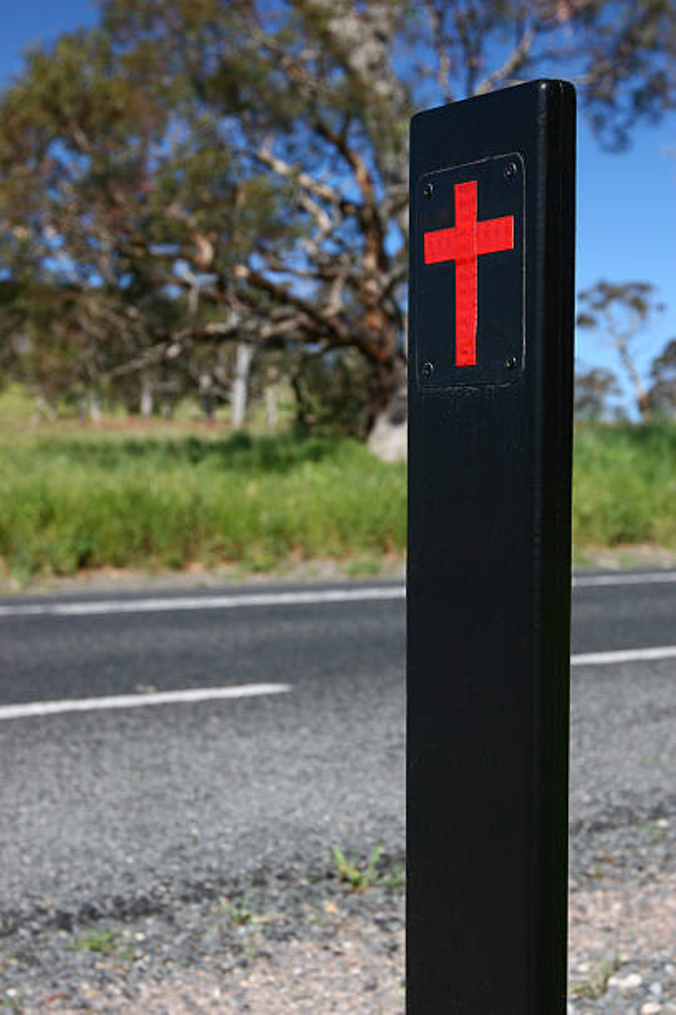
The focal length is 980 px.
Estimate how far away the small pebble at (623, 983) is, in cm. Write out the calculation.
Edge pixels: (608, 985), (643, 980)
Physical size ≈ 9.1 cm
Size in pixels = √((643 − 608)² + (985 − 980)²) = 35 px
Distance from the camera = focal length × physical size / size in pixels = 980 × 9.1 / 35 = 254.8 cm
